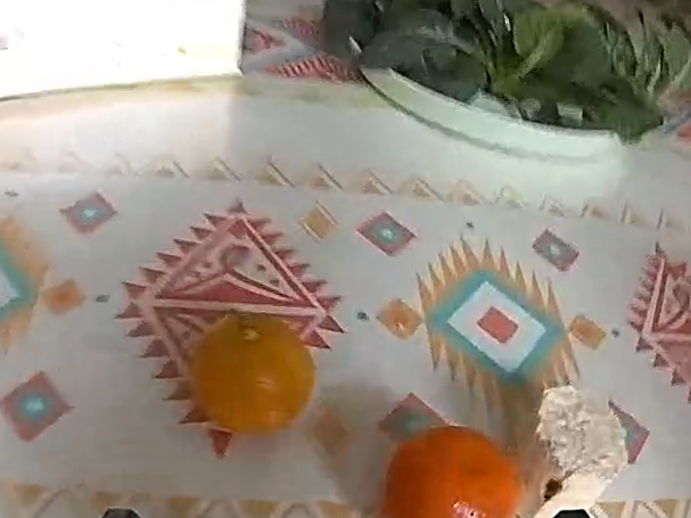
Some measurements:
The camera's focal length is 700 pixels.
the yellow-orange citrus, width
(Unit: m) Digits only. 0.034
Estimate the camera's range to the yellow-orange citrus. (Unit: m) Digits only. 0.181
How far into the scene is the pale puffed cake, counting from the camera? (Unit: m) Digits only. 0.186
I need to know which of the orange and the tissue box is farther from the camera. tissue box
